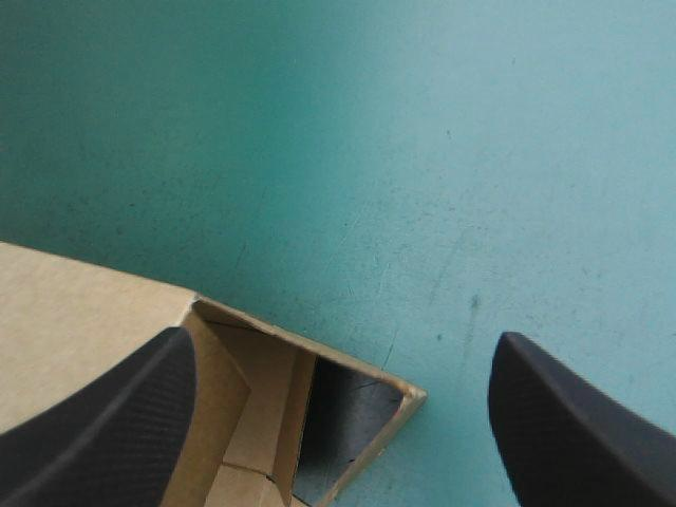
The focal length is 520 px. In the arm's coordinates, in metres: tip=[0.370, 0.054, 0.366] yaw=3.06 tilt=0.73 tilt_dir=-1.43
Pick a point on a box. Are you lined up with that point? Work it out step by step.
Box: at (292, 416)
Where the gripper would land if lowered straight down: (406, 402)
Gap right in the picture ≈ -0.084 m
Gap up in the picture ≈ -0.011 m
Picture right, in the arm's axes = (cos(yaw), sin(yaw)) = (cos(3.06), sin(3.06)) = (-0.997, 0.082)
Picture up, in the arm's axes = (-sin(yaw), cos(yaw)) = (-0.082, -0.997)
Move = gap right × picture right + gap up × picture up = -0.084 × (-0.997, 0.082) + (-0.011) × (-0.082, -0.997) = (0.085, 0.004) m
New position = tip + move = (0.370, 0.054) + (0.085, 0.004) = (0.455, 0.058) m
Length of the move = √(0.085² + 0.004²) = 0.085 m
Lined up (within 0.02 m)? 0.085 ≥ 0.02, so no
